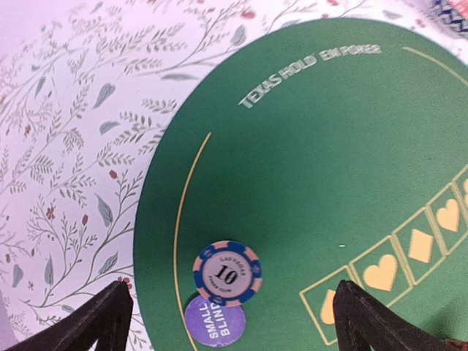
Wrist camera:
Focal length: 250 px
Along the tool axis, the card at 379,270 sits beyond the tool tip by 54 mm.
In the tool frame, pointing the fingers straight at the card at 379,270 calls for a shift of 118 mm to the right and 55 mm down.
